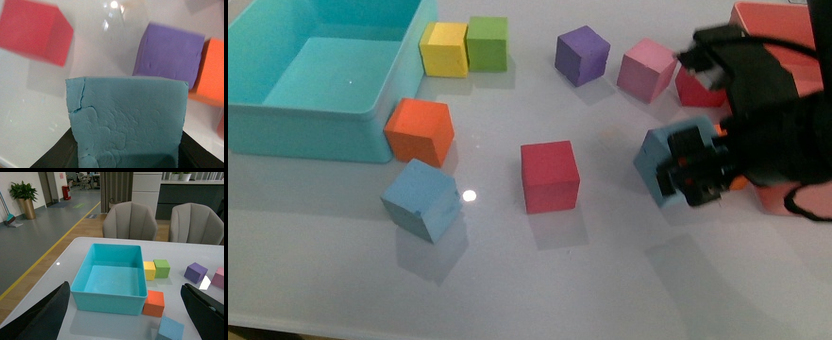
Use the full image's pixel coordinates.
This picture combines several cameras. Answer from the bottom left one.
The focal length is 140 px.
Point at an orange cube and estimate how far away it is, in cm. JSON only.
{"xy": [154, 302], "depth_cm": 42.5}
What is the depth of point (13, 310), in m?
0.478
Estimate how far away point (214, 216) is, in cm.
97.1
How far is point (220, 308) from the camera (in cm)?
7.2
